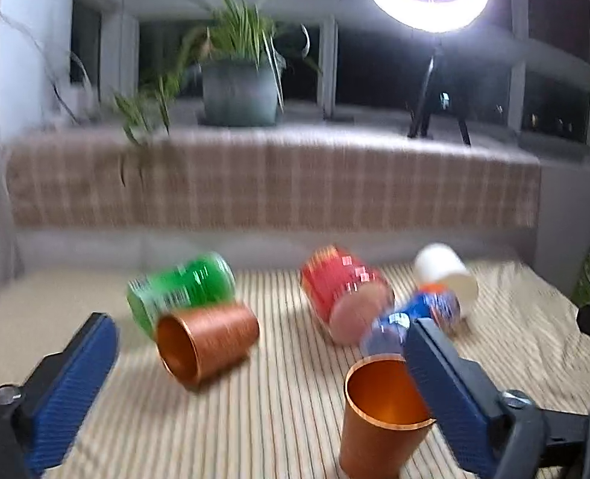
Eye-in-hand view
(1) Say how far the spot at pixel <90, 245> is from the green can @ <183, 291>. Answer in a sentence.
Solution: I get 9.0 inches.
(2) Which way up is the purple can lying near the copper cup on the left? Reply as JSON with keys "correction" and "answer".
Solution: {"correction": "The can is green, not purple.", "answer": "It is lying on its side."}
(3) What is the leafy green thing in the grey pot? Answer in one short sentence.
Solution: It is a potted plant.
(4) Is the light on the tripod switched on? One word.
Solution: Yes
(5) How far does the red can @ <343, 296> lie from the point of view of this shot? Tell me briefly.
Solution: Roughly 14.6 inches from the viewpoint.
(6) Less than 40 inches from the camera: is that where the green can @ <183, 291> is? Reply YES or NO.
Solution: YES
